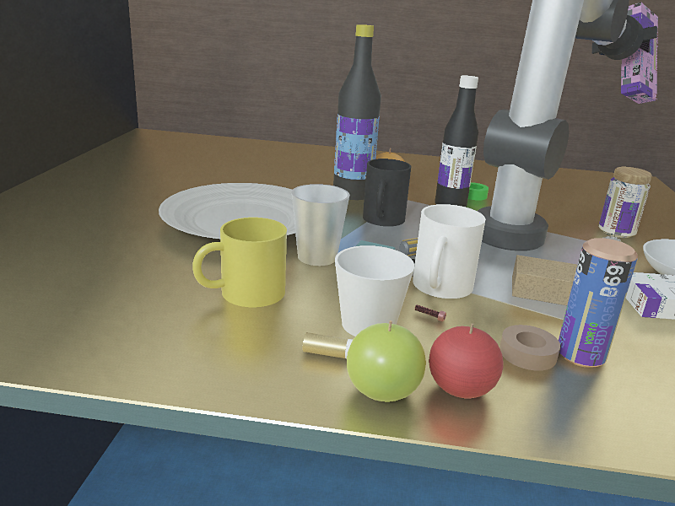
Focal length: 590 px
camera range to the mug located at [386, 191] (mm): 953
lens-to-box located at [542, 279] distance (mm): 757
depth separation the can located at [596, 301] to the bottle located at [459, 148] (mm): 429
